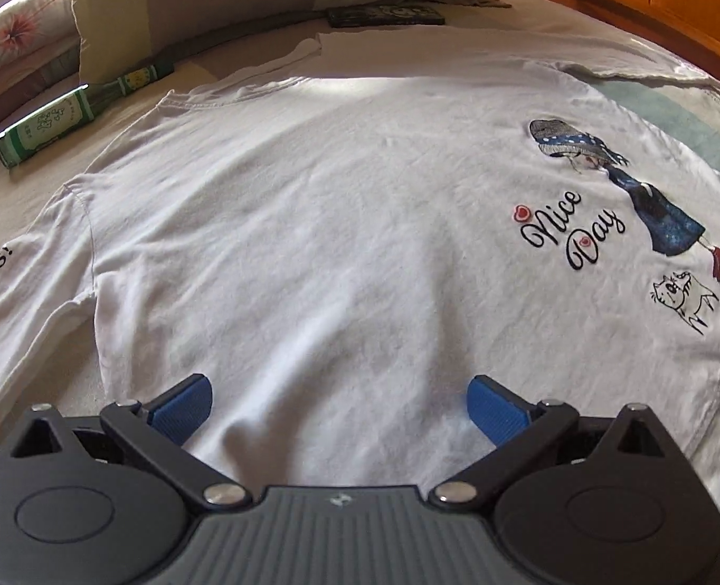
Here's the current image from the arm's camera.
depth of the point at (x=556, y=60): 34.4 cm.
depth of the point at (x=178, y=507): 5.2 cm.
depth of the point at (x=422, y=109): 27.9 cm.
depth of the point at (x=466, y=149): 24.5 cm.
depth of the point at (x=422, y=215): 21.1 cm.
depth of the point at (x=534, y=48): 37.5 cm.
